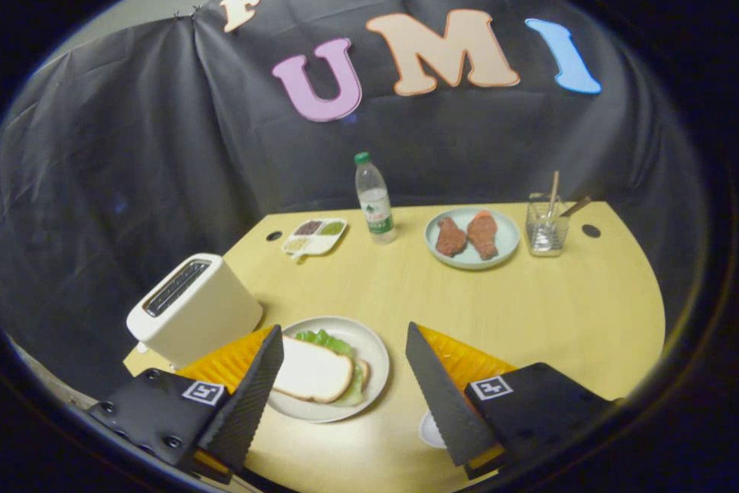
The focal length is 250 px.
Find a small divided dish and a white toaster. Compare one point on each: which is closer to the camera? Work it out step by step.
Small divided dish: pixel (315, 237), depth ≈ 63.2 cm
White toaster: pixel (194, 309), depth ≈ 29.8 cm
Compare the depths: 29.8 < 63.2
Answer: white toaster
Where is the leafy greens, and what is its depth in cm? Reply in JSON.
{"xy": [328, 341], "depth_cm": 34.8}
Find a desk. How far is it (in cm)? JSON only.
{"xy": [538, 309], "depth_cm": 29.7}
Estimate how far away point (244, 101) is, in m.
0.677
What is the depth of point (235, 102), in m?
0.689
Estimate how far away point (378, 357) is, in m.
0.307
